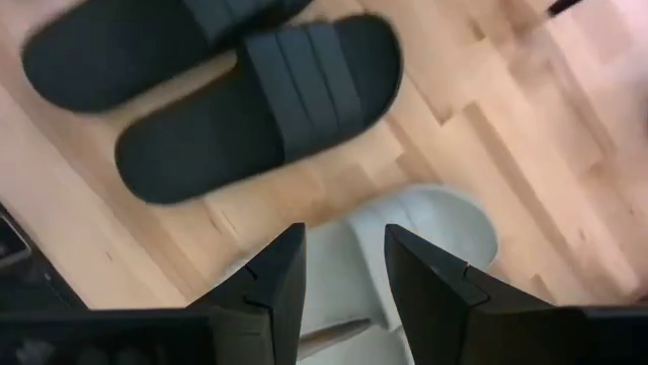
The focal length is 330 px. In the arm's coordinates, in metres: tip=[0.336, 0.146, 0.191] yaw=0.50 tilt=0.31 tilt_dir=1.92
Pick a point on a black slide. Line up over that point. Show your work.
Black slide: pixel (307, 90)
Spot straight below the gripper: (323, 191)
Gap right in the image ≈ -0.016 m
Gap up in the image ≈ 0.082 m
Image right, in the arm's axes = (cos(yaw), sin(yaw)) = (cos(0.50), sin(0.50)) = (0.878, 0.479)
Image up, in the arm's axes = (-sin(yaw), cos(yaw)) = (-0.479, 0.878)
Move = gap right · image right + gap up · image up = -0.016 · (0.878, 0.479) + 0.082 · (-0.479, 0.878) = (-0.053, 0.064) m
New position = tip + move = (0.336, 0.146) + (-0.053, 0.064) = (0.283, 0.210) m
Length of the move = √((-0.053)² + 0.064²) = 0.083 m
Already lined up (within 0.02 m)? 0.083 ≥ 0.02, so no
